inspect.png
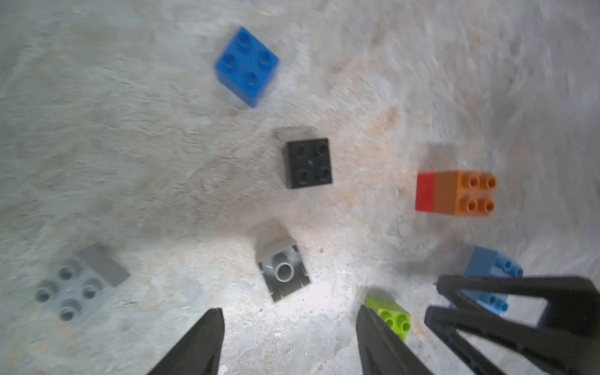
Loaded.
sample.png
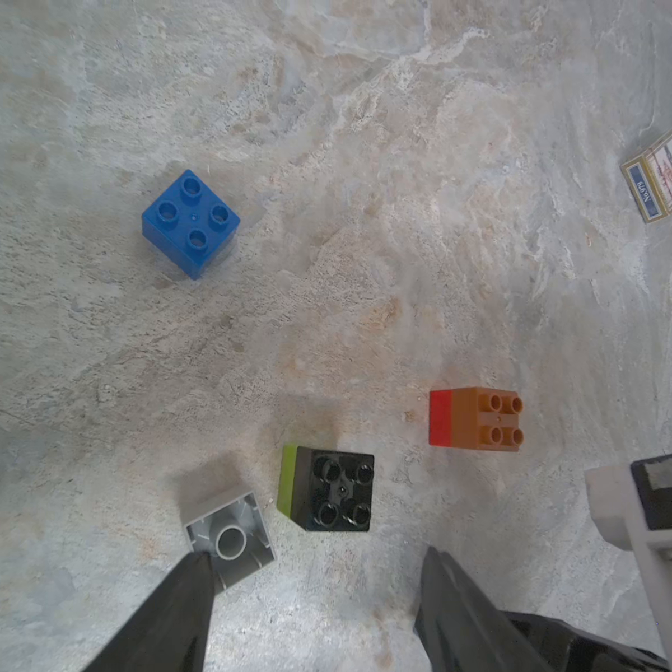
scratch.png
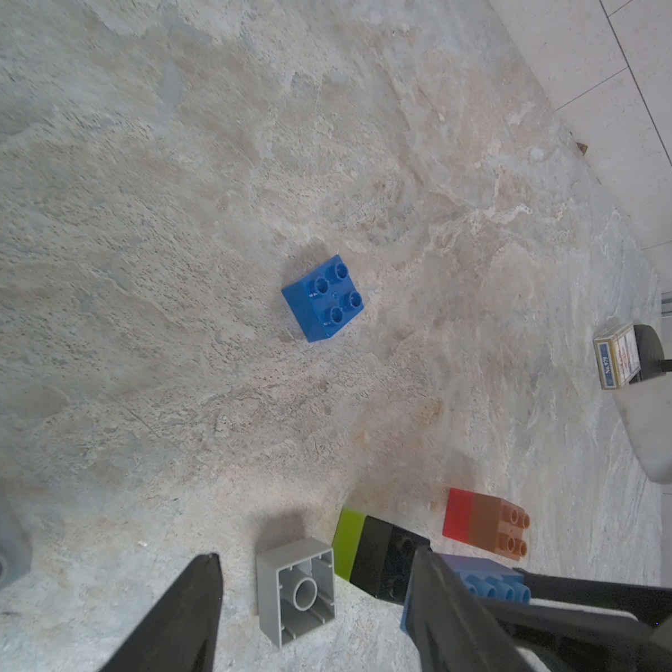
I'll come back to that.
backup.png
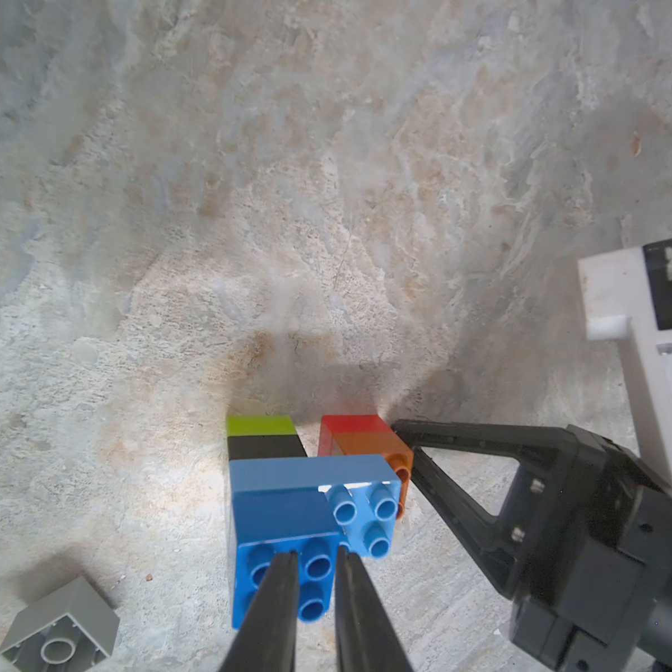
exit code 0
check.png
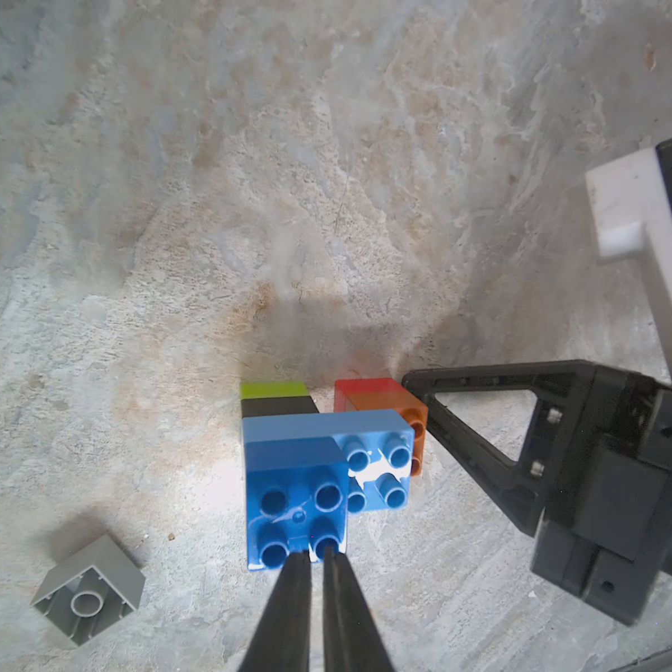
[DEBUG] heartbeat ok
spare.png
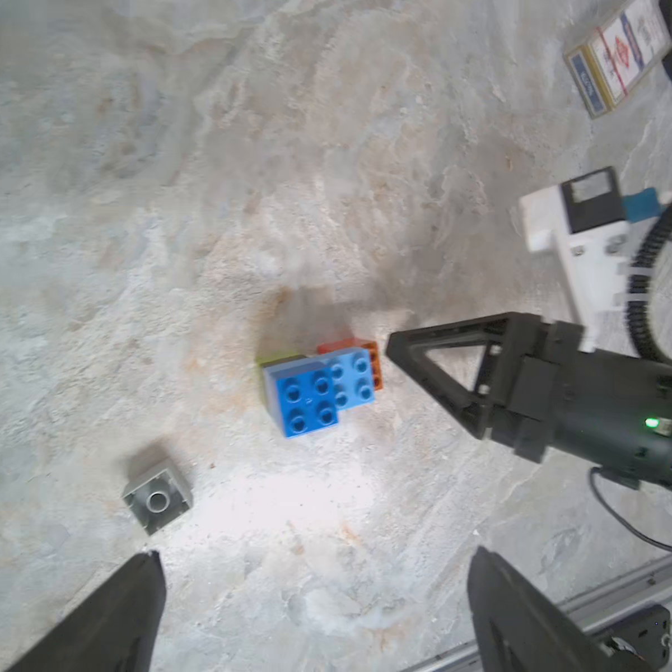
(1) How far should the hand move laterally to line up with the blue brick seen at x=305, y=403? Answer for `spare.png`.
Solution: That's 0.008 m left.
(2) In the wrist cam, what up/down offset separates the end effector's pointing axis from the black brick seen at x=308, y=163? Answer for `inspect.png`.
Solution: It's 0.042 m up.
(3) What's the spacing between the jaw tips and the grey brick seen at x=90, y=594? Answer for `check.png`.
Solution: Looks like 0.132 m.
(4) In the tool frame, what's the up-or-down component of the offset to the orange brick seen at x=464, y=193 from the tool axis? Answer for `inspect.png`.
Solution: Just 0.023 m up.
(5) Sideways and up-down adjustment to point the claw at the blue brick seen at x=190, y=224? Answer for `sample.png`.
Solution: 0.057 m left and 0.061 m up to line up with the blue brick seen at x=190, y=224.
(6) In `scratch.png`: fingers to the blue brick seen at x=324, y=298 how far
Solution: Roughly 0.122 m.
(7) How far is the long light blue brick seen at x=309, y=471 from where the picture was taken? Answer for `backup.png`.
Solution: I'd say 0.138 m.
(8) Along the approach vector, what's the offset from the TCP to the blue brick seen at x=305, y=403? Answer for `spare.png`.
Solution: 0.123 m along the approach axis.
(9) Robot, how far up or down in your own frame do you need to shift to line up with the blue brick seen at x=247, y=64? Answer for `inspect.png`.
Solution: Just 0.098 m up.
